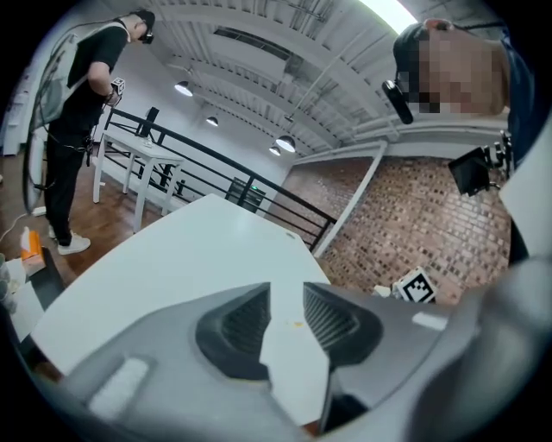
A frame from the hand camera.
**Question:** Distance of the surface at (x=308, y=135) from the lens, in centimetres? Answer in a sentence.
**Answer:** From the viewpoint of this photo, the surface at (x=308, y=135) is 354.4cm away.

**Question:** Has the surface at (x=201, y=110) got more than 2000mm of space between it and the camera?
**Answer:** Yes

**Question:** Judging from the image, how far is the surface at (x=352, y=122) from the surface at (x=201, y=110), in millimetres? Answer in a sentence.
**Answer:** Measured in 3D, the distance from the surface at (x=352, y=122) to the surface at (x=201, y=110) is 4964mm.

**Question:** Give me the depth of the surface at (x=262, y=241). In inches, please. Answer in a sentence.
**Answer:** In this image, the depth of the surface at (x=262, y=241) is roughly 19.9in.

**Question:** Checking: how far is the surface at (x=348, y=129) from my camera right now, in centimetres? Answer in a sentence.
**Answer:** The surface at (x=348, y=129) lies at roughly 212.5cm from the camera.

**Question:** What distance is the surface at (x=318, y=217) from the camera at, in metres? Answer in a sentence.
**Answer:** In this image, the depth of the surface at (x=318, y=217) is roughly 2.579m.

